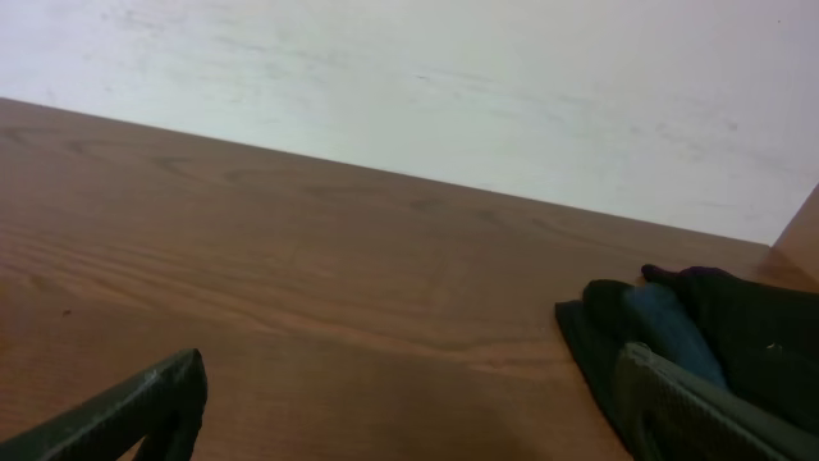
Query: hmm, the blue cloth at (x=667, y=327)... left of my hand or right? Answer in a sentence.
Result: With respect to the fingers, the blue cloth at (x=667, y=327) is located on the right.
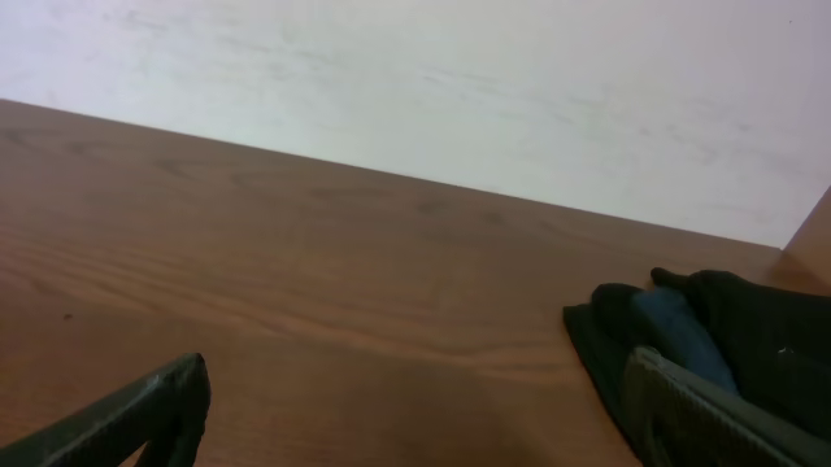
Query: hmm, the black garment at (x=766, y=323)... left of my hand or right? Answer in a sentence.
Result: With respect to the fingers, the black garment at (x=766, y=323) is located on the right.
